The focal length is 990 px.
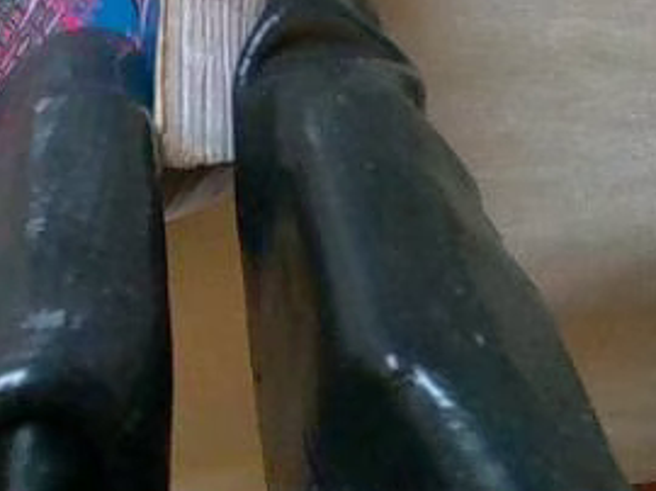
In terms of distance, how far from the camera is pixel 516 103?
134mm

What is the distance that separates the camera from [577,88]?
0.14 meters

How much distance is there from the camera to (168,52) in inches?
3.44

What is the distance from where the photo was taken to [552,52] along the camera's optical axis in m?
0.13

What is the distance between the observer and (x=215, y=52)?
8.9 centimetres

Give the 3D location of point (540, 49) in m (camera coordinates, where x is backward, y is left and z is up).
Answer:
(-0.133, -0.028, 0.026)

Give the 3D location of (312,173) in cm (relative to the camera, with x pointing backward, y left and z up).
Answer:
(-6.9, 0.1, 0.5)

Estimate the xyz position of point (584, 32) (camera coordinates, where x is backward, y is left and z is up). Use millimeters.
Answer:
(-134, -34, 29)

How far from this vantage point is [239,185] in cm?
8.4

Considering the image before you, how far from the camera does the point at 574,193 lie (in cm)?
13.9

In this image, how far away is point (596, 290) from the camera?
0.483 ft

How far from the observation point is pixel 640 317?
0.15 m

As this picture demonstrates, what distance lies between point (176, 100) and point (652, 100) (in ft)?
0.25
